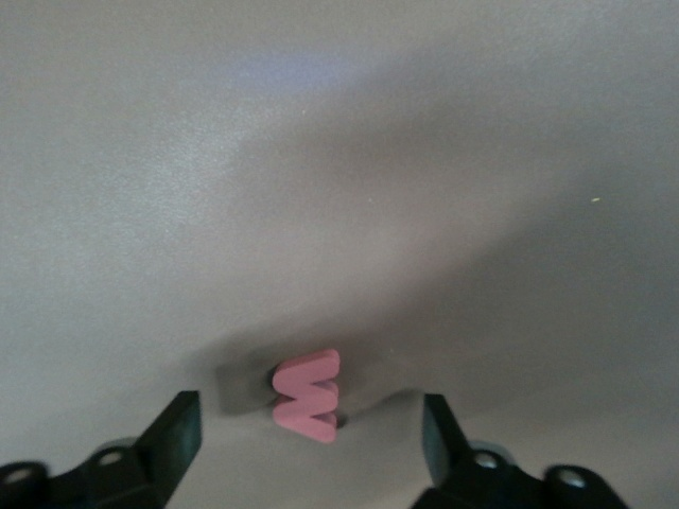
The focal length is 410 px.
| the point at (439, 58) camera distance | 13.0 centimetres |
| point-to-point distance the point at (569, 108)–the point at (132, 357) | 18.1 centimetres |
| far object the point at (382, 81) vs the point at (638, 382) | the point at (638, 382) |
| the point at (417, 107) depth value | 13.4 centimetres |
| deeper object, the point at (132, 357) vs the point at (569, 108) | the point at (132, 357) |
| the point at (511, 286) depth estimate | 14.7 centimetres |
